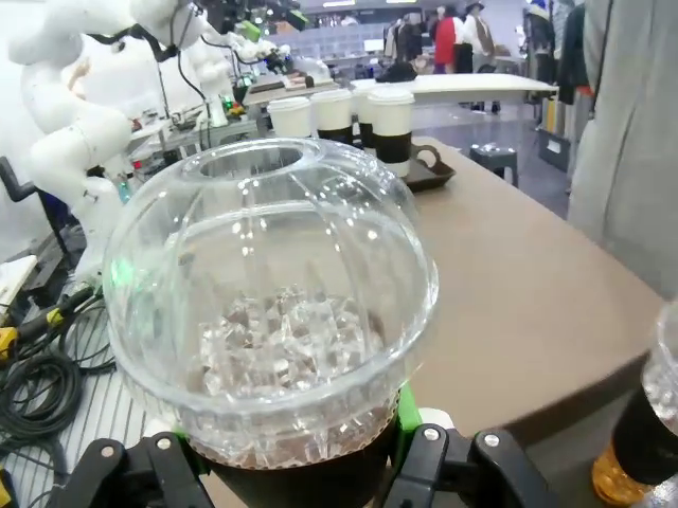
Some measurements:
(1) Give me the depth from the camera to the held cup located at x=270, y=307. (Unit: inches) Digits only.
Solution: 3.7
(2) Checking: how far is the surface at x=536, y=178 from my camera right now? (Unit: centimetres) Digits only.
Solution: 292.2
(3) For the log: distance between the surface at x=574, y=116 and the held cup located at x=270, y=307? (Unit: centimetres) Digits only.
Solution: 320.4
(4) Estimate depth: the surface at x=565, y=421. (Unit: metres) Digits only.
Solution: 0.265
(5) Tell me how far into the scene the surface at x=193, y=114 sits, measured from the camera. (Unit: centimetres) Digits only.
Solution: 247.9
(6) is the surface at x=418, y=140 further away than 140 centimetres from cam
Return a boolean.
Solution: False
